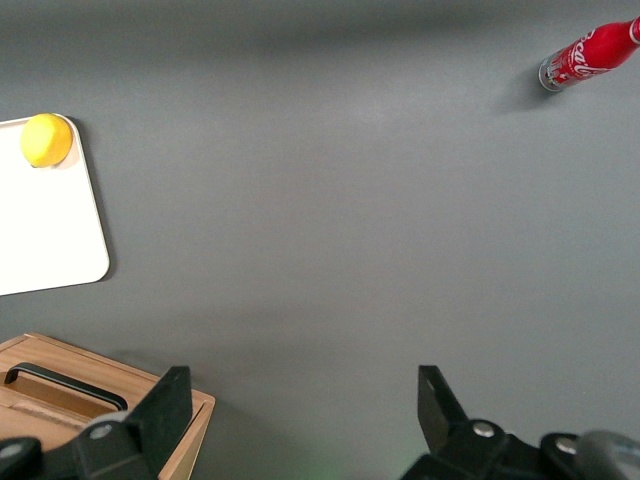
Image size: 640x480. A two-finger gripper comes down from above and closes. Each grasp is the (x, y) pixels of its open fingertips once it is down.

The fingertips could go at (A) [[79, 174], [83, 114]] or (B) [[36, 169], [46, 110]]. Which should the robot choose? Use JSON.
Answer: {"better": "B", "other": "misses"}

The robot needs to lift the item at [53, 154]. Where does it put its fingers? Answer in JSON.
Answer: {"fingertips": [[53, 111], [54, 172]]}

